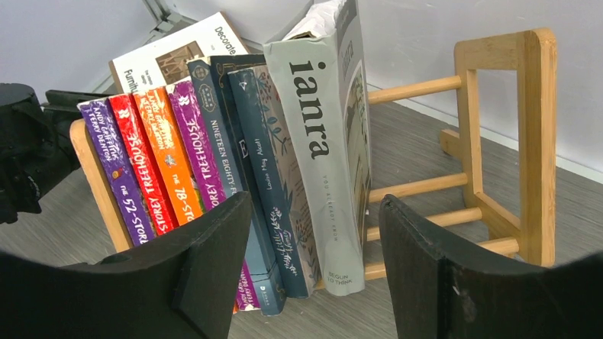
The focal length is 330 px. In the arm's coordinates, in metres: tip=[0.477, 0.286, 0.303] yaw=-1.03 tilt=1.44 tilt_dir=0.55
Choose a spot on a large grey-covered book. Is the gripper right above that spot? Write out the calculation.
Large grey-covered book: at (315, 54)
Where the gripper would land: (331, 278)
Error right in the image ≈ 0.001 m
Error up in the image ≈ 0.082 m
Image right, in the arm's axes = (cos(yaw), sin(yaw)) = (cos(-1.03), sin(-1.03)) = (0.515, -0.857)
Image up, in the arm's axes = (-sin(yaw), cos(yaw)) = (0.857, 0.515)
Move = error right * image right + error up * image up = 0.001 * (0.515, -0.857) + 0.082 * (0.857, 0.515) = (0.071, 0.041) m
Goal = tip + move = (0.477, 0.286) + (0.071, 0.041) = (0.548, 0.327) m
Length of the move = sqrt(0.071^2 + 0.041^2) = 0.082 m
Lined up (within 0.02 m)? 0.082 >= 0.02, so no
